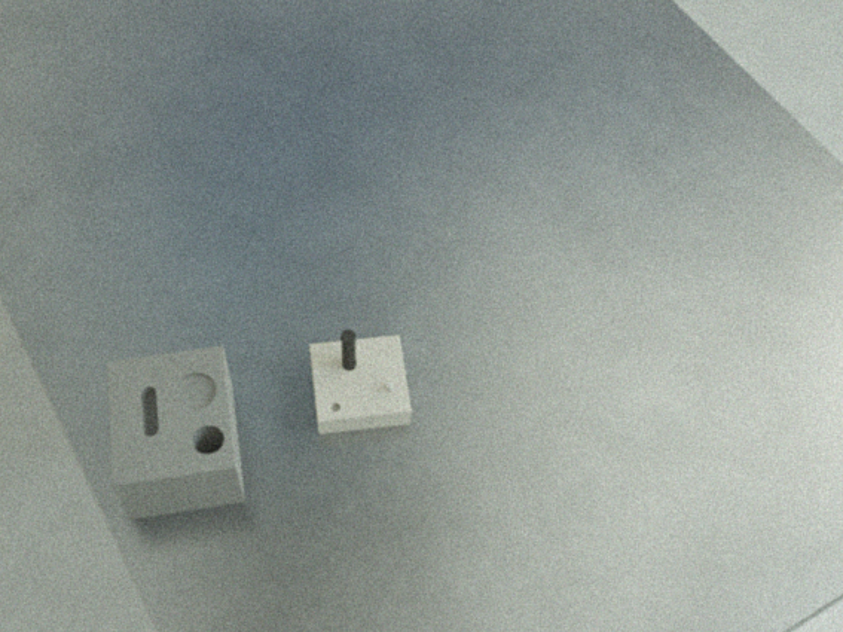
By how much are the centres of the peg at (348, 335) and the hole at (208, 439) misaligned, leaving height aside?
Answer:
4.9 inches
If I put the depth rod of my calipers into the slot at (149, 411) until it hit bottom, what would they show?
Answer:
0.6 inches
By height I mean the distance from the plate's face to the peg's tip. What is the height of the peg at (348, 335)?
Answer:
1.6 inches
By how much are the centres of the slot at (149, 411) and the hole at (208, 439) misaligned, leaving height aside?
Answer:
1.9 inches
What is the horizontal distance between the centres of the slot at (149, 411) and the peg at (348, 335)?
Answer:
5.9 inches
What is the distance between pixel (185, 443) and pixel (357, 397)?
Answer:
5.3 inches
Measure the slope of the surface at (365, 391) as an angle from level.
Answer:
0 deg
